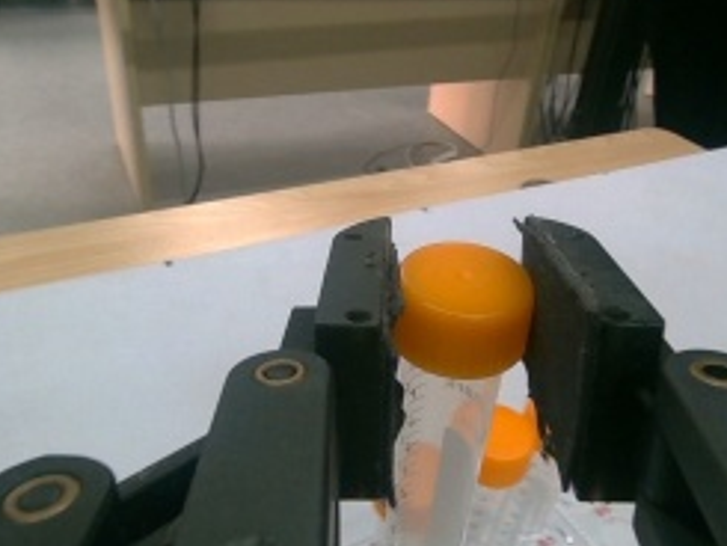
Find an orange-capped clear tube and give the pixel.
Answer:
(455,339)

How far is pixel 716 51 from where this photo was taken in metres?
1.337

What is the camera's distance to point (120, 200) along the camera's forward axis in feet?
6.154

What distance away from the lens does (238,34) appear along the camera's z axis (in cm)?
153.0

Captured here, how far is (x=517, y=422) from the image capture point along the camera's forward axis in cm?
17.4

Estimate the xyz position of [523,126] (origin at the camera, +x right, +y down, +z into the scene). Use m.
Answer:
(0.491, -0.449, 1.942)

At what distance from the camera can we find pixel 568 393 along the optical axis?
83 mm

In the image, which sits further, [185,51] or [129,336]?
[185,51]

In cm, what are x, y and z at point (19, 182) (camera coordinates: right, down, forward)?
(-100.7, -26.6, 192.3)

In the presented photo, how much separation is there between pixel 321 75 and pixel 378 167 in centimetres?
49.6

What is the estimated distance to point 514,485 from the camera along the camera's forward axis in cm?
17.4

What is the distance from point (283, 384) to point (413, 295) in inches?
1.22

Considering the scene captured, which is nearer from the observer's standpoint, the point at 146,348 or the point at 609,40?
the point at 146,348

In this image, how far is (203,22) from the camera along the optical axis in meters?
1.487

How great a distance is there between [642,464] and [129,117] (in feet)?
5.541

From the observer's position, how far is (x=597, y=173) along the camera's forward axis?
2.073ft

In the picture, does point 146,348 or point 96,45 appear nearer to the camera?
point 146,348

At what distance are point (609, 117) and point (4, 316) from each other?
1.546m
